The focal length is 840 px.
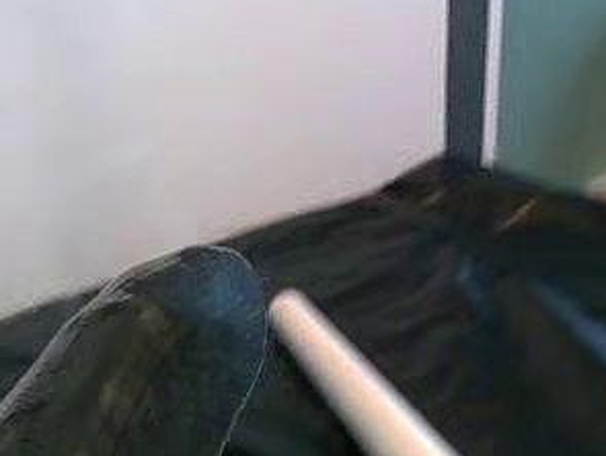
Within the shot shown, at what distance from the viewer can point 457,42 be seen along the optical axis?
0.89 metres

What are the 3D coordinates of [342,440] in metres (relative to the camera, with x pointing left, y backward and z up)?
(-0.024, -0.503, -0.128)

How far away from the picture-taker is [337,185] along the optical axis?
0.81m

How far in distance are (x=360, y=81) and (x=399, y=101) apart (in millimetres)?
52

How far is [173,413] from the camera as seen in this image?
75mm

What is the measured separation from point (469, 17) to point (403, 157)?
17.9 centimetres

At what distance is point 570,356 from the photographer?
22.43 inches

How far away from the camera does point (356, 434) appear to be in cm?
48.6

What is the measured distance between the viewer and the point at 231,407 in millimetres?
88

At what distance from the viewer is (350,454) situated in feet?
1.60

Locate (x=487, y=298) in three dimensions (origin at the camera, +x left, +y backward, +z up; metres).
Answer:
(-0.154, -0.682, -0.059)

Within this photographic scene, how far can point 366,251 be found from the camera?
801 mm

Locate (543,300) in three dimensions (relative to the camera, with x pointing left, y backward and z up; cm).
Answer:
(-19.6, -66.2, -6.0)

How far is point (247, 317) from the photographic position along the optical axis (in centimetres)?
9.4
